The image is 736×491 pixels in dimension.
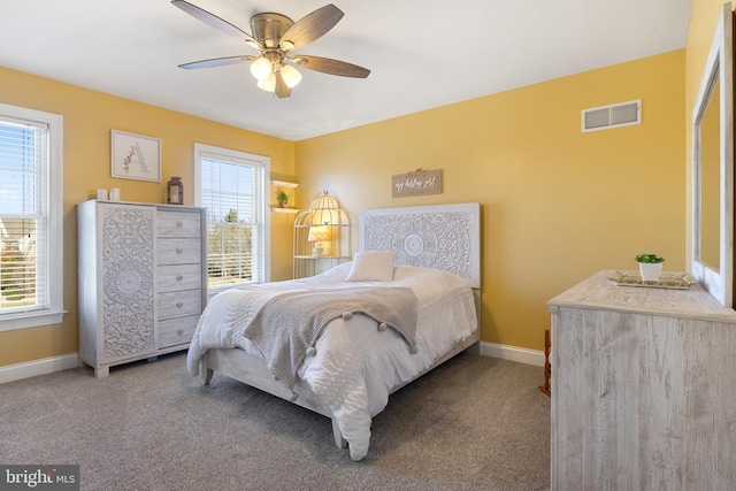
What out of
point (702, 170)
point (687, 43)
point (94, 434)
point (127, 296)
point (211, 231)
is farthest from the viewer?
point (211, 231)

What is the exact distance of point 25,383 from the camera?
304 centimetres

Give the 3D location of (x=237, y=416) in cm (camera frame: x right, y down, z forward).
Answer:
(-85, 112, 245)

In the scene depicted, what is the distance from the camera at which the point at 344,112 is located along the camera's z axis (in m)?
4.14

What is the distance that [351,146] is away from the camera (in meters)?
4.73

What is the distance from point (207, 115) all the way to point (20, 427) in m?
3.26

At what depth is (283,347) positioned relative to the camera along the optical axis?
7.32ft

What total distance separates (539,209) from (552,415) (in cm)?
240

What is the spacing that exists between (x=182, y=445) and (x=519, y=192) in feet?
10.7

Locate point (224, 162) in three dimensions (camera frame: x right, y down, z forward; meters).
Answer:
(-1.76, -1.02, 4.61)

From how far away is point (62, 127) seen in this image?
336cm

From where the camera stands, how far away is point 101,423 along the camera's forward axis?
236 cm

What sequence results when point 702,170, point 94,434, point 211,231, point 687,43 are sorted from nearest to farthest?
point 702,170
point 94,434
point 687,43
point 211,231

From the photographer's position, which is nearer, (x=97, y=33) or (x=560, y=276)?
(x=97, y=33)

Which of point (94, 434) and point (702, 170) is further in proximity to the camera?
point (94, 434)

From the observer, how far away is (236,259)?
4.74 metres

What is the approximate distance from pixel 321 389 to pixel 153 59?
281 centimetres

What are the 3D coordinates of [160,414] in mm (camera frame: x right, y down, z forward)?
(-1375, 1120, 2484)

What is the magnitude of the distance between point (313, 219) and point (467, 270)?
224cm

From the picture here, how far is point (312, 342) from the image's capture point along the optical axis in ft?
6.95

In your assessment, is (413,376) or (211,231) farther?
(211,231)

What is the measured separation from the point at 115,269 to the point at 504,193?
3609 millimetres

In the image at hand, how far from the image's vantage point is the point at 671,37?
2.65 metres
